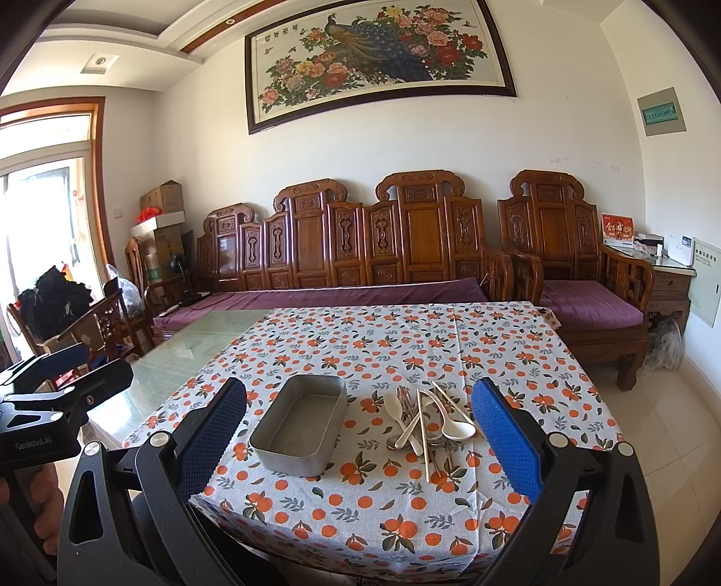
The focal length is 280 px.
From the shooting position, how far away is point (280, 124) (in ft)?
5.17

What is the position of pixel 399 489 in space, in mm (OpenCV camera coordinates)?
(57, 265, 331)

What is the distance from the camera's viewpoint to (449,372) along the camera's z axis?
580 millimetres

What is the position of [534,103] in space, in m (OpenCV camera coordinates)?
(1.091, -1.250, 1.115)

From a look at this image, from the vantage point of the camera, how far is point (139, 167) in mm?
1770

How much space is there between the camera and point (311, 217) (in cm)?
170.7

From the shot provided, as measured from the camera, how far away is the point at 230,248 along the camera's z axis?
1.93 metres

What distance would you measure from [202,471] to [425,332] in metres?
0.74

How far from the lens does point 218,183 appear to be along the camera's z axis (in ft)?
6.07

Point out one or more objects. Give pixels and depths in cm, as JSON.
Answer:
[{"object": "metal tray", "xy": [300, 424], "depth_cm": 48.4}, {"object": "tablecloth", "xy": [406, 343], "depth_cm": 73.2}]

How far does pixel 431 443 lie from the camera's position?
1.289 feet

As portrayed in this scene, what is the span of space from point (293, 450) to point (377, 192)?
1.49m

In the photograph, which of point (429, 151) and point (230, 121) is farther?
point (230, 121)

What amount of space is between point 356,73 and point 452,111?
0.66 meters

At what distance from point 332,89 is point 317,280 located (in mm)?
1293

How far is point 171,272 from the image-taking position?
1.81m

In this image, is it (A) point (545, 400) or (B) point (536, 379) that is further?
(B) point (536, 379)

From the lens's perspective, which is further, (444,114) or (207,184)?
(207,184)
